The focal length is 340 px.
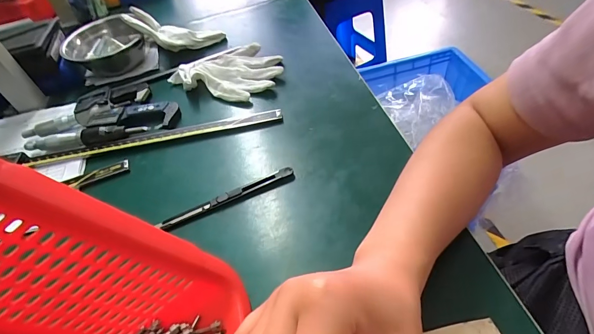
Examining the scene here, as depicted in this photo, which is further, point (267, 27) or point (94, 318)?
point (267, 27)

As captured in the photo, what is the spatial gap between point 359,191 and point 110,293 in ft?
0.710

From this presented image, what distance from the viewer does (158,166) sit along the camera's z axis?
37.8 centimetres

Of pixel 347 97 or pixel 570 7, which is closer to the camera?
pixel 347 97

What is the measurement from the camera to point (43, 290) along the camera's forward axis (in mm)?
190

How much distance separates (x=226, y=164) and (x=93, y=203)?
0.626ft

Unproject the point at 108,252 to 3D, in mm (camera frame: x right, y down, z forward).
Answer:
(-108, 49, 194)

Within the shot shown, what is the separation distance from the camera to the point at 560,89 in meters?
0.225

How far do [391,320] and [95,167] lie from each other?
36.1 centimetres

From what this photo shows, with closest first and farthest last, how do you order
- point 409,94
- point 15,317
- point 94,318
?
point 15,317
point 94,318
point 409,94

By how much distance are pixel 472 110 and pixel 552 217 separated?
0.240 meters

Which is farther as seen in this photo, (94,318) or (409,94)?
(409,94)

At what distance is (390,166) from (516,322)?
0.526 ft

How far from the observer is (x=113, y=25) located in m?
0.504

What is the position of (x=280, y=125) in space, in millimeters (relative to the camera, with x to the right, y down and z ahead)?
(-19, -48, 395)

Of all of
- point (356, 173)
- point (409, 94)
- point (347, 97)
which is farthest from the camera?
point (409, 94)

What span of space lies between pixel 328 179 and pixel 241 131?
0.126 meters

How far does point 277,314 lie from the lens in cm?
16.1

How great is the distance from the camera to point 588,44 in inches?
8.12

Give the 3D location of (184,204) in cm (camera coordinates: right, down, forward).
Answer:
(-11.3, 3.7, 33.9)

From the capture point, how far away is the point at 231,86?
17.32 inches

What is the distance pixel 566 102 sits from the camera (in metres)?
0.225

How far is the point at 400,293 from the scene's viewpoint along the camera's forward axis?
0.180m
